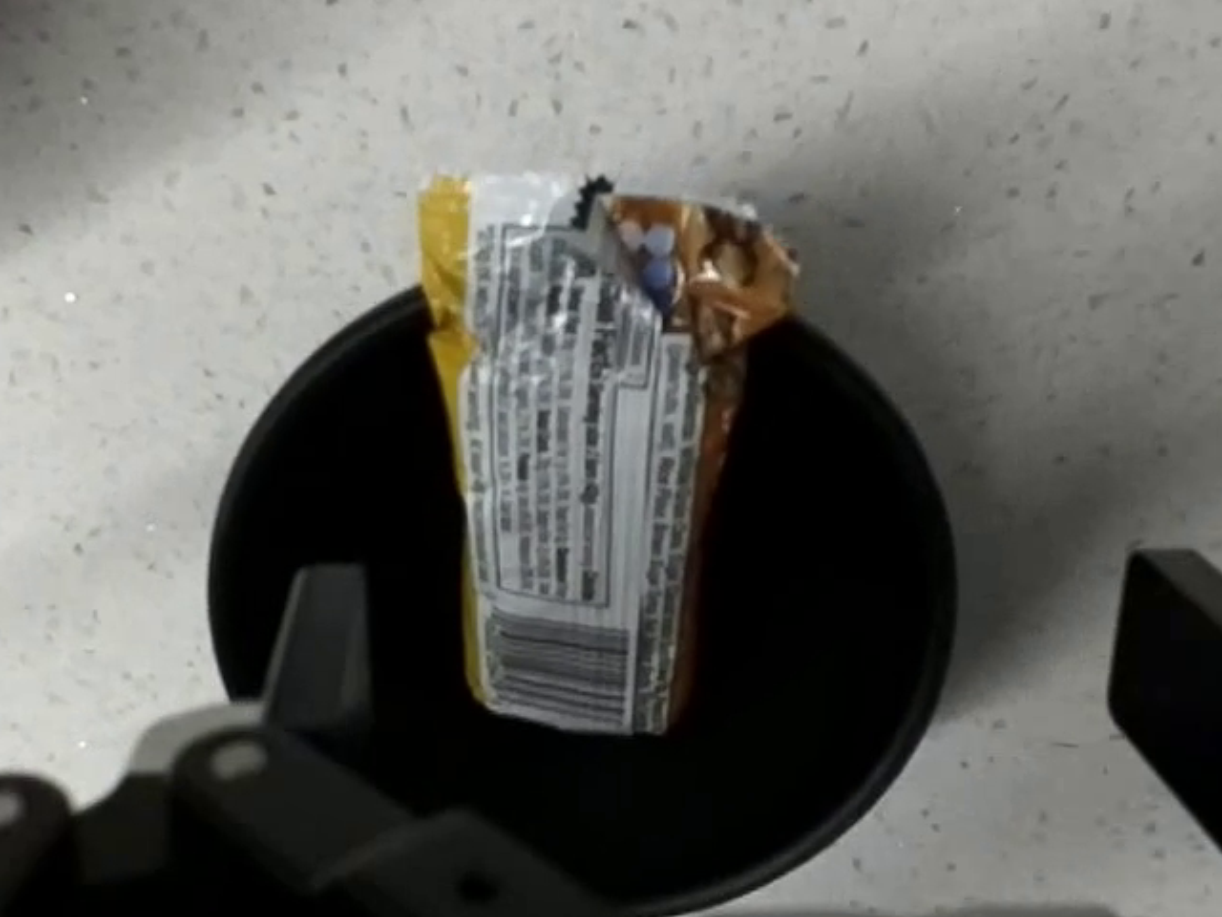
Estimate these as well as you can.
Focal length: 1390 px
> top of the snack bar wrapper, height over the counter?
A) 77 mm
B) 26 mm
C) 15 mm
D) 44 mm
A)
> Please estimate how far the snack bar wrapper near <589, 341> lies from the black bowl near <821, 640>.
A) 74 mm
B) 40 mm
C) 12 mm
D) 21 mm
A)
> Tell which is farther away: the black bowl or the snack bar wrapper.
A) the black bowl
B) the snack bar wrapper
A)
